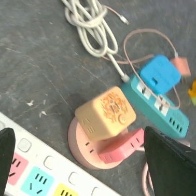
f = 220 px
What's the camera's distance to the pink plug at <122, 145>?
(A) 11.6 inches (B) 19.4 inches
A
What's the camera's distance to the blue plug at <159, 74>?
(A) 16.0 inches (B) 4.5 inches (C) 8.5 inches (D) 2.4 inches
A
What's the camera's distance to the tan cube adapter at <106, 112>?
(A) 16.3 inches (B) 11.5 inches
B
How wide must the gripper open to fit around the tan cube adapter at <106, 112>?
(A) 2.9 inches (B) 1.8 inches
A
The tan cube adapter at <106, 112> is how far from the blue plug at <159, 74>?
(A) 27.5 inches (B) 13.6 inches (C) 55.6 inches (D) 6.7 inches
D
